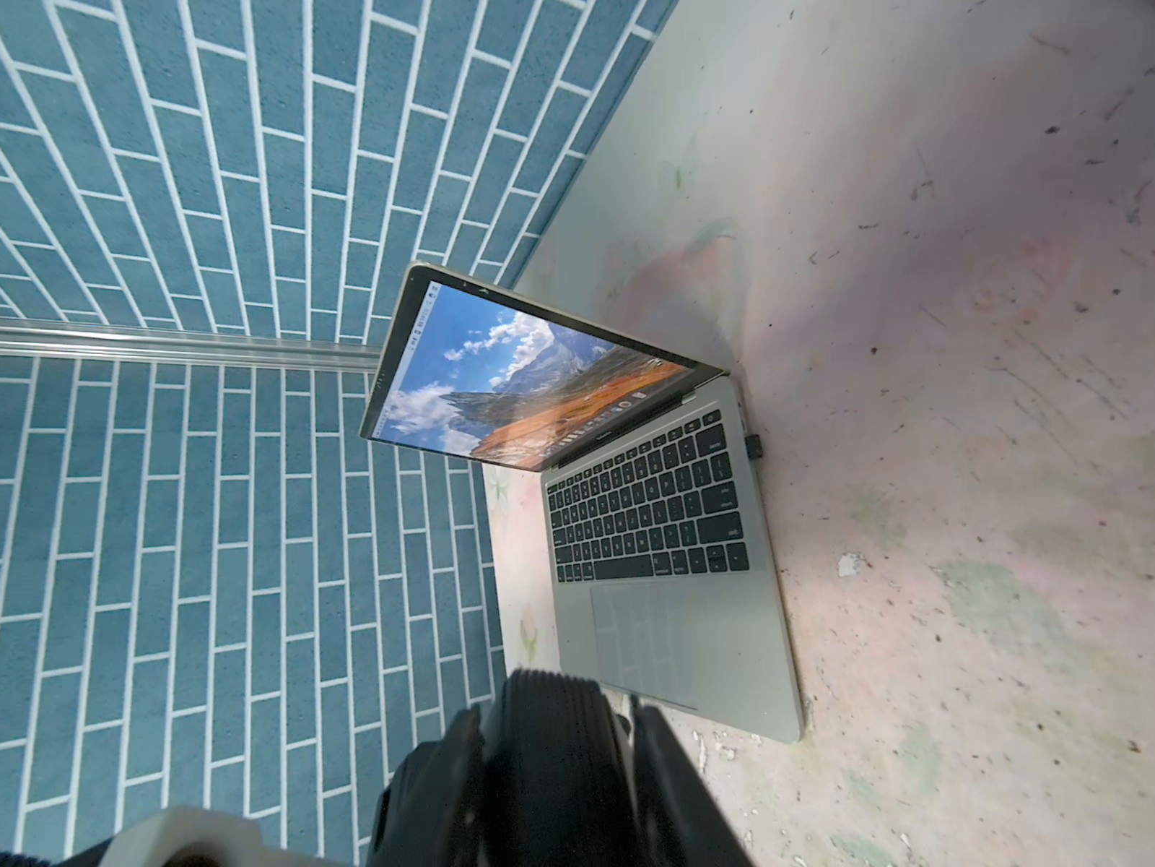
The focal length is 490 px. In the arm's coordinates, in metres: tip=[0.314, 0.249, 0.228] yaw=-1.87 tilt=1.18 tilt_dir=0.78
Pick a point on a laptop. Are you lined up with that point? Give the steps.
Laptop: pixel (505, 384)
Where the gripper would land, going straight down: (559, 724)
Offset right in the image ≈ -0.248 m
Offset up in the image ≈ 0.091 m
Image right, in the arm's axes = (cos(yaw), sin(yaw)) = (cos(-1.87), sin(-1.87)) = (-0.295, -0.956)
Image up, in the arm's axes = (-sin(yaw), cos(yaw)) = (0.956, -0.295)
Move = offset right · image right + offset up · image up = -0.248 · (-0.295, -0.956) + 0.091 · (0.956, -0.295) = (0.160, 0.210) m
New position = tip + move = (0.314, 0.249) + (0.160, 0.210) = (0.474, 0.459) m
Distance to move = √(0.160² + 0.210²) = 0.264 m
Lined up (within 0.02 m)? 0.264 ≥ 0.02, so no
